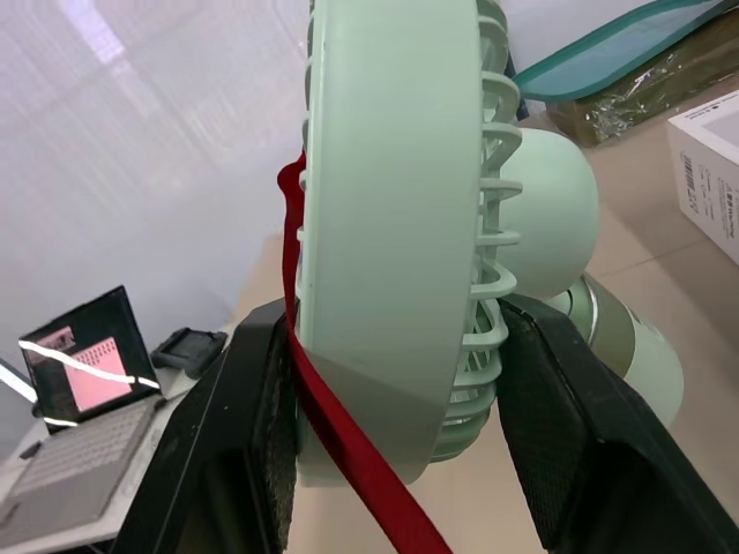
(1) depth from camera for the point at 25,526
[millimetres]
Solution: 609 millimetres
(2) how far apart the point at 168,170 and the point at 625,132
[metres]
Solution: 0.749 metres
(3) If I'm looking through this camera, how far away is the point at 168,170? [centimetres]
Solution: 84.4 centimetres
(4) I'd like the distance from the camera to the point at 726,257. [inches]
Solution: 12.6 inches
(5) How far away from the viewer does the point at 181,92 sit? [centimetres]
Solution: 77.4 centimetres
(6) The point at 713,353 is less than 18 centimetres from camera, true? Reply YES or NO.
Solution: NO
